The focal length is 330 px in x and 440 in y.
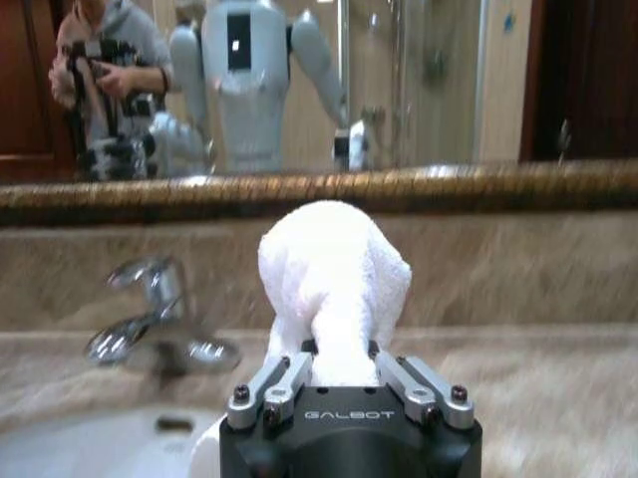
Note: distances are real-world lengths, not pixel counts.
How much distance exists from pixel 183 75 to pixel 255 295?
82.2 centimetres

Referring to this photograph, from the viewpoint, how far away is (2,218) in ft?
1.55

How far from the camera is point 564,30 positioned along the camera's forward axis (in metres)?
1.31

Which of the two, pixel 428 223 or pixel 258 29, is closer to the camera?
pixel 428 223

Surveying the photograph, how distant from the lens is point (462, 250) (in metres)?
0.42

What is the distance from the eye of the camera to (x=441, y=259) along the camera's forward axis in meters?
0.42

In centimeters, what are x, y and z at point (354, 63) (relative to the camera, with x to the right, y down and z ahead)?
(26.3, -105.8, 256.7)

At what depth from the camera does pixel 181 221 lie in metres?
0.45

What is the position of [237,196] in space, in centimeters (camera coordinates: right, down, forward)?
(-11.3, -4.4, 43.5)

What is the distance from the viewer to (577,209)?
1.321 ft

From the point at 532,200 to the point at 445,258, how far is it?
0.395ft

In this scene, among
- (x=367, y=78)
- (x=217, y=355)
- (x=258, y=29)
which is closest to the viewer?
(x=217, y=355)

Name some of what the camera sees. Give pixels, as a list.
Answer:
- towel (334,270)

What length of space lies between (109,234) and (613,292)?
0.69 meters

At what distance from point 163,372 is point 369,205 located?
0.30 metres

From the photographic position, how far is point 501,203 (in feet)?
1.34

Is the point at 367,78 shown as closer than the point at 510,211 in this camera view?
No

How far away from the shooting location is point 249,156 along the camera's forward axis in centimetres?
101.4
